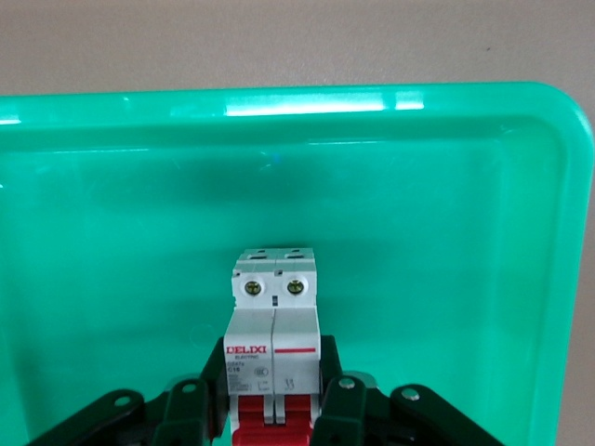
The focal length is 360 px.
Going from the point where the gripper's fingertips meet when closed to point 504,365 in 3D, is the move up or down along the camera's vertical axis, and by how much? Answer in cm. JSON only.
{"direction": "down", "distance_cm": 2.4}

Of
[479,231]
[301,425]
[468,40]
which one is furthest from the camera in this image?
[479,231]

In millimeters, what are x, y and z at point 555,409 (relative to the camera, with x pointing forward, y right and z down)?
(195, 140, 101)

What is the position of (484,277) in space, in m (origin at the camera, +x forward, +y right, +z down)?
(0.206, 0.107, 0.031)

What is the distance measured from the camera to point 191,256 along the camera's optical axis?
0.198 metres

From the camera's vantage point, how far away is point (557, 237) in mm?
174

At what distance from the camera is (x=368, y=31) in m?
0.177

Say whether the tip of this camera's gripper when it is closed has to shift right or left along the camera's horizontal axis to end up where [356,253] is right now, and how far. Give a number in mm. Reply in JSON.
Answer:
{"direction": "right", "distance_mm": 42}

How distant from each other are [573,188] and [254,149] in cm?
15.4

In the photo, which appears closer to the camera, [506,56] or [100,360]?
[506,56]

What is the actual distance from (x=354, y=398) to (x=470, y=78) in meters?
0.165

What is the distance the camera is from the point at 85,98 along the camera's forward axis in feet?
0.505

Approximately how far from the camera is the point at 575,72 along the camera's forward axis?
18.5 centimetres

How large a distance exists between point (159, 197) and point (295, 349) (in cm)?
11.1

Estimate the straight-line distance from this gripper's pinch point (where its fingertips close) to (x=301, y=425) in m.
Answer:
0.035

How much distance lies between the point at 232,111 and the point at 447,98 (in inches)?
3.76

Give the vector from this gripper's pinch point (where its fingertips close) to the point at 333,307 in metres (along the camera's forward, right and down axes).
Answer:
(0.043, 0.030, -0.012)

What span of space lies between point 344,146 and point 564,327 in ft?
0.483

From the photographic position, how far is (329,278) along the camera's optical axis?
0.203 m

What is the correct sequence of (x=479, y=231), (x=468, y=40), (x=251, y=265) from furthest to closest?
(x=479, y=231) > (x=468, y=40) > (x=251, y=265)

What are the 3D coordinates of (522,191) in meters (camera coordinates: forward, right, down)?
(0.186, 0.117, -0.017)

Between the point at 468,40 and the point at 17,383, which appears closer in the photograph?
the point at 468,40

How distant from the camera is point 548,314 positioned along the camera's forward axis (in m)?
0.184

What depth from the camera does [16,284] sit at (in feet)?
0.650

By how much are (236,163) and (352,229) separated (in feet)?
0.236

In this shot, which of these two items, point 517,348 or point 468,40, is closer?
point 468,40

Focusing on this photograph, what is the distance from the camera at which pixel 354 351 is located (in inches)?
8.42
